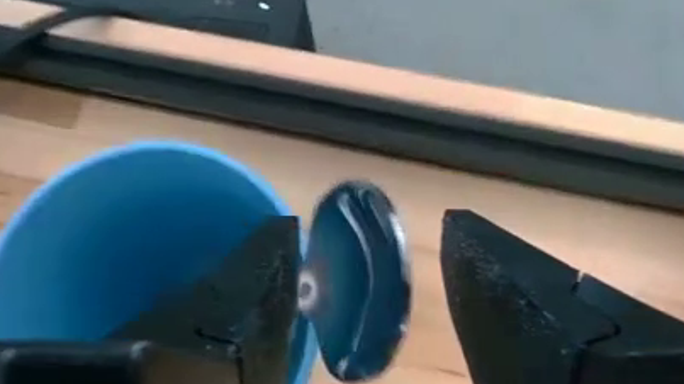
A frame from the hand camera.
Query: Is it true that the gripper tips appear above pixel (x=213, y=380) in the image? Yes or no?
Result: Yes
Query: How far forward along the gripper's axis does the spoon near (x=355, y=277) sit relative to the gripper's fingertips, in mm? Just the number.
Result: 17
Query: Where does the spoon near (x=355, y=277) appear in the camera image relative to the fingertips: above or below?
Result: Below
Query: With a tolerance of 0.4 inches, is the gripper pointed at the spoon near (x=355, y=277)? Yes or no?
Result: No
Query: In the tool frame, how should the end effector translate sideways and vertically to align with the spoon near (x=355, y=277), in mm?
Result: left: 3, then down: 24
